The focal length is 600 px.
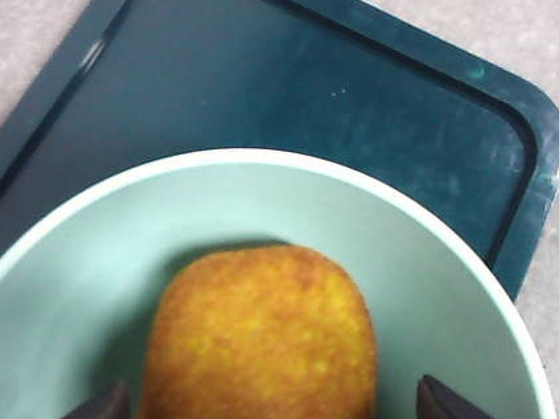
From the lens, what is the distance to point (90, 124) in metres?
0.20

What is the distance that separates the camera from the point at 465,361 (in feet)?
0.43

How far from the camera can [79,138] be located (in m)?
0.19

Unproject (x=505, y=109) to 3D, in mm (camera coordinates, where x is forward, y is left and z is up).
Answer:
(205, -76, 33)

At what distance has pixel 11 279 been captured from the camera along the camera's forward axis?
0.395 ft

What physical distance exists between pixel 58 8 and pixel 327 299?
0.14 metres

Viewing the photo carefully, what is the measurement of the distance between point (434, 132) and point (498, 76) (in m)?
0.03

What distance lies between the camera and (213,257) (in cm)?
14.9

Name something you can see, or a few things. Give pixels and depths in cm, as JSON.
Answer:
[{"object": "bowl", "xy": [438, 292], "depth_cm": 13.4}, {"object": "yellowish fruit", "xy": [255, 399], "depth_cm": 12.8}]

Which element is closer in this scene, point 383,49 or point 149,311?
point 149,311

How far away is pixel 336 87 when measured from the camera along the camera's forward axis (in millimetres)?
206

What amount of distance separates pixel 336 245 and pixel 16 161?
108mm

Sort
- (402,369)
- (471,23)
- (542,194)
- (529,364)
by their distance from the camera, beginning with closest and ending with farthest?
(529,364)
(402,369)
(542,194)
(471,23)

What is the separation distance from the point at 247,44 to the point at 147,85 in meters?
0.04

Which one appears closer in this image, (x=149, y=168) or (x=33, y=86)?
(x=149, y=168)

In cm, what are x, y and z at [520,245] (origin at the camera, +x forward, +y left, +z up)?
(18.8, -7.5, -1.1)

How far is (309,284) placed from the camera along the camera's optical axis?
141 millimetres

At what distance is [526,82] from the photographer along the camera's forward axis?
207 mm
